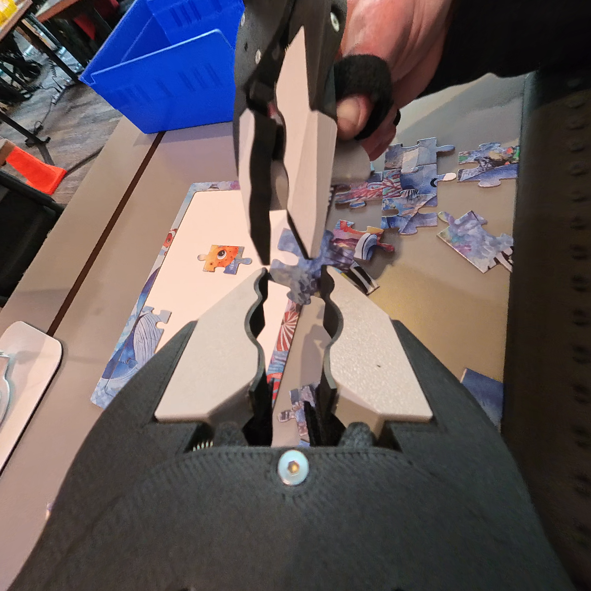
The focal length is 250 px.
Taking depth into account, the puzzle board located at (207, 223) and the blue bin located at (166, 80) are 211 millimeters apart.
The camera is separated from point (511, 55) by 175 millimeters.
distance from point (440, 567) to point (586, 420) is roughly 160 millimeters
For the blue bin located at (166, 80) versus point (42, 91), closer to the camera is the blue bin located at (166, 80).
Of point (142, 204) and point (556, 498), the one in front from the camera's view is point (556, 498).
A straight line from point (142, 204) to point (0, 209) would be 1129 millimeters long.
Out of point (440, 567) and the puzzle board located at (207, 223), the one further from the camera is the puzzle board located at (207, 223).
